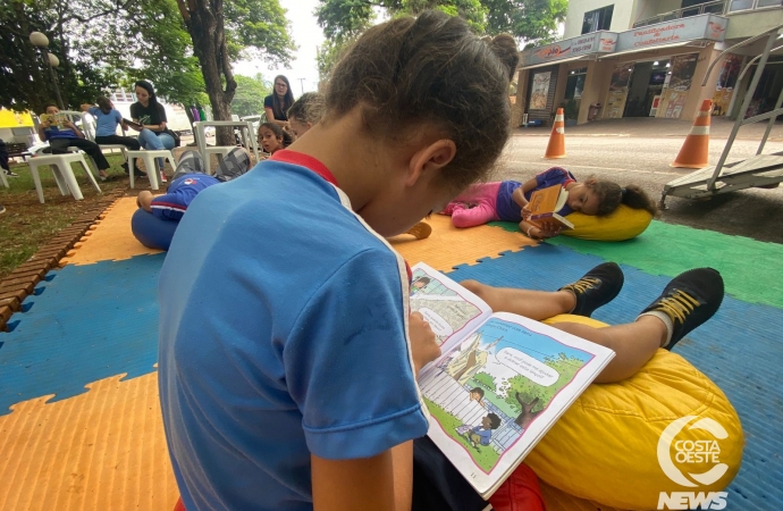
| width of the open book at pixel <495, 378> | 31.4 cm. |
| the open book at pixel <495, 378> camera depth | 64.0 cm. |
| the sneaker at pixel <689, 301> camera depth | 82.1 cm. |
